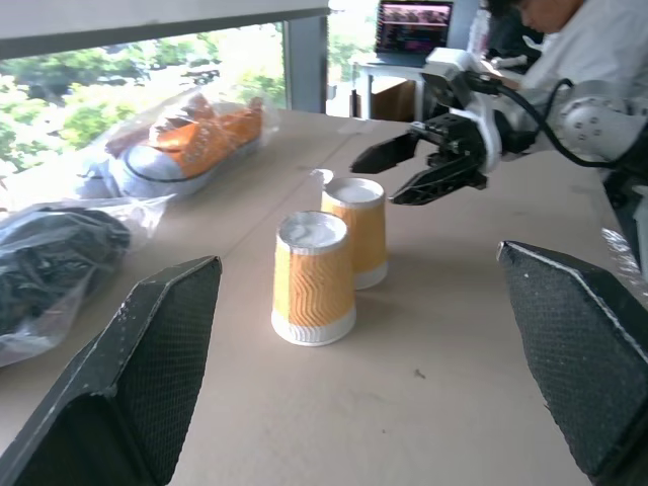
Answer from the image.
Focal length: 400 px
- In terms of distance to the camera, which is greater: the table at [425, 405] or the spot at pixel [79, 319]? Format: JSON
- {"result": "spot at pixel [79, 319]"}
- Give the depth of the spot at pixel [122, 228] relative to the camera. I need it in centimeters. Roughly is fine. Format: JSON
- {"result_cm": 39}
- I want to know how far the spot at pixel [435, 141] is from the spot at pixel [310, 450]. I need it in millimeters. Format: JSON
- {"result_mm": 283}
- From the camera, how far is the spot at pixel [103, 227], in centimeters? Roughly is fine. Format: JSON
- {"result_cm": 37}
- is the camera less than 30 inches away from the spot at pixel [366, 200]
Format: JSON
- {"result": true}
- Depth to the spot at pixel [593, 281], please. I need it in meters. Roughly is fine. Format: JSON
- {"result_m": 0.07}
